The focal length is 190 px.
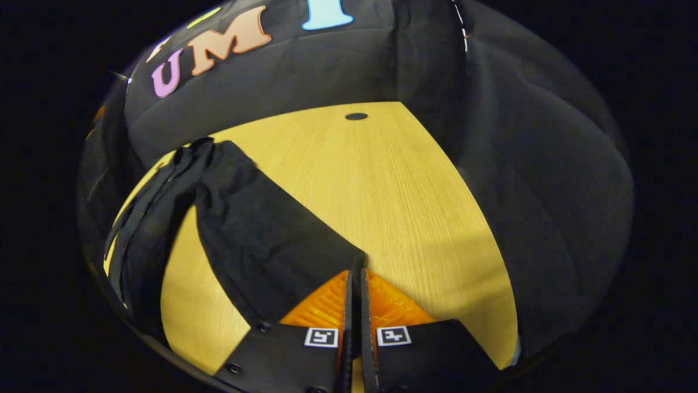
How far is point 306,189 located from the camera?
257 millimetres

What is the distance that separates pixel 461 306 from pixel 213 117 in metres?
0.95

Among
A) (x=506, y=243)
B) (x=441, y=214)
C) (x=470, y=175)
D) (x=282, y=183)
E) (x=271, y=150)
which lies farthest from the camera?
(x=470, y=175)

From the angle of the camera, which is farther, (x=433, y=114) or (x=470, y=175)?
(x=470, y=175)

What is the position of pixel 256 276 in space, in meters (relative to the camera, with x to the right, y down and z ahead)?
(-0.094, 0.088, 0.160)

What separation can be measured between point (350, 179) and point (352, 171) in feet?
0.07

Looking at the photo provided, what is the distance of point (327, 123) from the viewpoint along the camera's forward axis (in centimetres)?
44.7

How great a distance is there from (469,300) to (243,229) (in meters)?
0.27

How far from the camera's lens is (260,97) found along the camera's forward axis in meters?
0.55

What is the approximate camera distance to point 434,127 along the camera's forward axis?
0.65 meters

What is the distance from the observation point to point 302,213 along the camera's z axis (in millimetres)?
225

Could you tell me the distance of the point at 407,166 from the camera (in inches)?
10.89

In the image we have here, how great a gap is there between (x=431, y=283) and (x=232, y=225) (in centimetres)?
24.5

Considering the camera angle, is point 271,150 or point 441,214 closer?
point 441,214

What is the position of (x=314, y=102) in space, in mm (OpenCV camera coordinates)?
(-115, -367, 579)

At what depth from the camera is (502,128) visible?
0.46 meters

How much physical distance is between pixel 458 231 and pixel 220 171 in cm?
40.9

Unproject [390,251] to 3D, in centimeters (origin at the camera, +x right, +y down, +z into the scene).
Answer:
(4.0, 6.0, 17.7)

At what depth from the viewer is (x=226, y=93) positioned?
519 mm

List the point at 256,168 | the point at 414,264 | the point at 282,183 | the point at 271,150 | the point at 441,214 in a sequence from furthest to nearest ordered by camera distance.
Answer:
1. the point at 271,150
2. the point at 256,168
3. the point at 282,183
4. the point at 441,214
5. the point at 414,264

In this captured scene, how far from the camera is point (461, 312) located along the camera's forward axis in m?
0.12

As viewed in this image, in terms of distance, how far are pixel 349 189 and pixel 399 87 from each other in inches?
20.57
